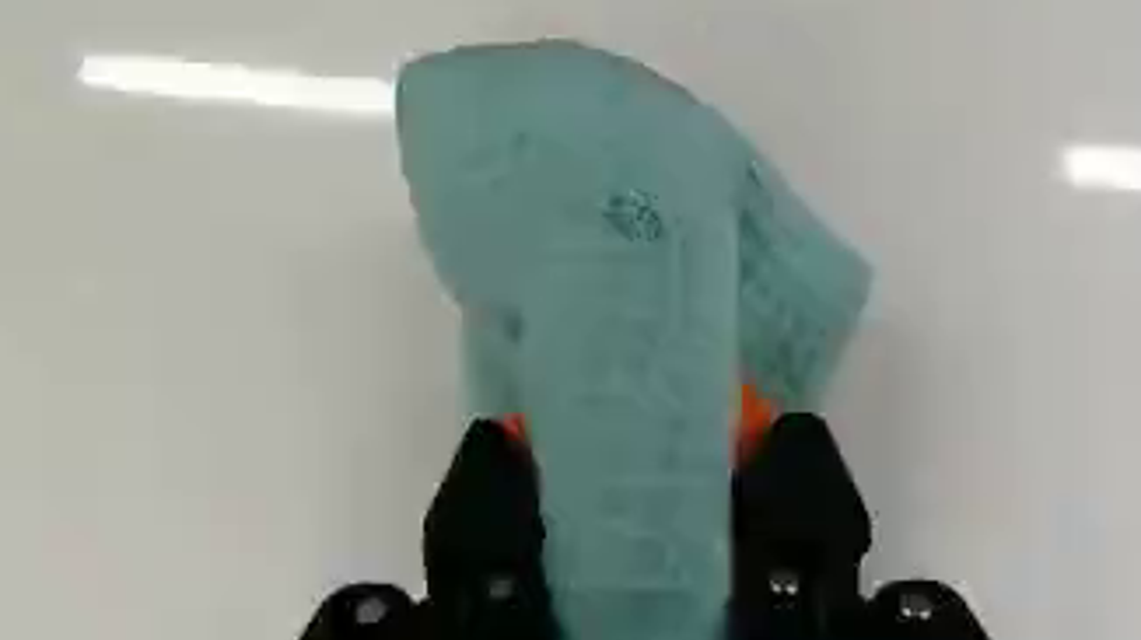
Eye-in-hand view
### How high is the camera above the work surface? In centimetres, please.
approx. 26.5 cm

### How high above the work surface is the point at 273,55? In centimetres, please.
approx. 0.0 cm

